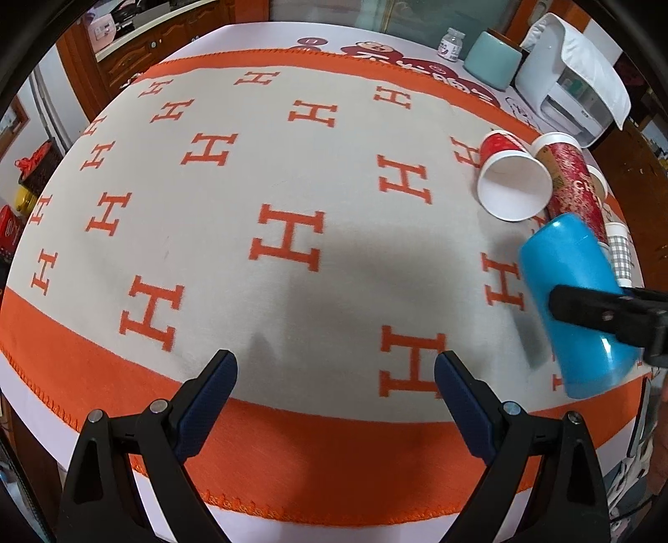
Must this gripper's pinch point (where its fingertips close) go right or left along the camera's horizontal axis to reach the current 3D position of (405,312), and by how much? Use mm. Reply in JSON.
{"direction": "right", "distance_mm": 45}

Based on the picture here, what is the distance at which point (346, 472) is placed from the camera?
4.56 inches

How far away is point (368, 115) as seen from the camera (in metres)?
0.215

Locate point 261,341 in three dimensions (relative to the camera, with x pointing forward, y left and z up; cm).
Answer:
(13.6, 3.9, -3.2)

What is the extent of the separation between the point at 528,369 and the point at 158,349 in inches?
10.17

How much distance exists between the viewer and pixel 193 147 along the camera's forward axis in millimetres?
178

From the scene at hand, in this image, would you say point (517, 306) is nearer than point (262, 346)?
No

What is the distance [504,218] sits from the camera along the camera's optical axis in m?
0.187

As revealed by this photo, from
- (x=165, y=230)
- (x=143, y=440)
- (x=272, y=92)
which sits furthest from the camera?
(x=272, y=92)

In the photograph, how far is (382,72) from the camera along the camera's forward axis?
0.263m

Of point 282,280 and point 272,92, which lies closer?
point 282,280

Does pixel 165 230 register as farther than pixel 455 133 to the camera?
No

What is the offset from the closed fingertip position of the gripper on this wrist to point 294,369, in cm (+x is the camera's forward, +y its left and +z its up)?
(0.3, 2.0, -1.2)

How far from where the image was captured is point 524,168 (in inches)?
5.70

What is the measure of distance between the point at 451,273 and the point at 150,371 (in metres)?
0.205

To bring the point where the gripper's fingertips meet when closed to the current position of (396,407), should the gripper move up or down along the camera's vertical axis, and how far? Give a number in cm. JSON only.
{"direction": "down", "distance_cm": 3.6}

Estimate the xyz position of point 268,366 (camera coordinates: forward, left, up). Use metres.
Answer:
(0.132, 0.035, -0.045)

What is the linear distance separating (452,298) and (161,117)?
0.334m

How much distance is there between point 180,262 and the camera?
0.144 metres

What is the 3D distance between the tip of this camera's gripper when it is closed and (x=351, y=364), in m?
0.016

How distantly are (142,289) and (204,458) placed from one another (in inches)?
4.40

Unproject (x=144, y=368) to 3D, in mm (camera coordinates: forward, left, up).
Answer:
(119, 114, -52)

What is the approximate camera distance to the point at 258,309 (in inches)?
5.57

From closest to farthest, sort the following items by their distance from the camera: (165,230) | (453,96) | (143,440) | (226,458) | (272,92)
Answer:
(143,440), (226,458), (165,230), (272,92), (453,96)

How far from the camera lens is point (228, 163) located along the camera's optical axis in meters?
0.175

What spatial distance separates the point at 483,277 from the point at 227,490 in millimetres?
221

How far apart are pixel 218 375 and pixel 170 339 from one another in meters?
0.063
